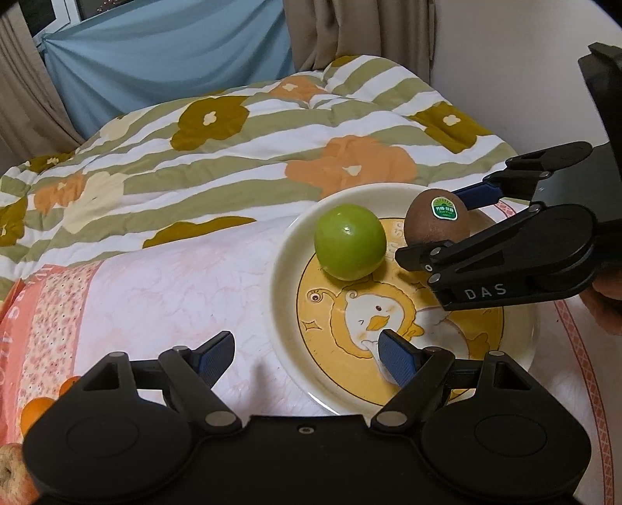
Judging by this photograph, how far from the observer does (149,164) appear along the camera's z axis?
68.5cm

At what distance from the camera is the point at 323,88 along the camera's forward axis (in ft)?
2.979

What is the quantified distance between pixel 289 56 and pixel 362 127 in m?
0.799

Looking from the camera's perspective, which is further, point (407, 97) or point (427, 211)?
point (407, 97)

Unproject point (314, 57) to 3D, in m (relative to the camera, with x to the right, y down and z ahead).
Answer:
(0.032, -0.843, 0.922)

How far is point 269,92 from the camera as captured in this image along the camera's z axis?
0.853m

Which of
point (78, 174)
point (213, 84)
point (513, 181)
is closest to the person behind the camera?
point (513, 181)

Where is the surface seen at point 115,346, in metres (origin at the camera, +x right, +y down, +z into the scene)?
(-0.168, 0.067, 0.210)

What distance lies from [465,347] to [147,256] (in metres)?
0.299

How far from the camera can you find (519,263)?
0.094 meters

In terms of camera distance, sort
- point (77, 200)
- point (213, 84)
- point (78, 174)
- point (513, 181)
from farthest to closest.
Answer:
1. point (213, 84)
2. point (78, 174)
3. point (77, 200)
4. point (513, 181)

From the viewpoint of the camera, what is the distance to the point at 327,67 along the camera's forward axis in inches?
36.53

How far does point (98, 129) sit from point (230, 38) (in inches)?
31.67

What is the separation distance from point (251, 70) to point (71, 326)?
4.305 feet

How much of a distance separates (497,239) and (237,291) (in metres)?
0.189

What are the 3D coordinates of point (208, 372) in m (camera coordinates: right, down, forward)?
(-0.043, 0.044, 0.115)

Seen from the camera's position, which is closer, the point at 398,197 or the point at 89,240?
the point at 398,197

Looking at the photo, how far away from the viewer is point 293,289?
0.698ft

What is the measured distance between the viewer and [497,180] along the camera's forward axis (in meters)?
0.168

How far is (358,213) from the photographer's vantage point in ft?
0.639

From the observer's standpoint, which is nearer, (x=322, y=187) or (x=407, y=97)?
(x=322, y=187)

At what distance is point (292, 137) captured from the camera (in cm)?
64.8

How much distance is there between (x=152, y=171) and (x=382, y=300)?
70.3 centimetres
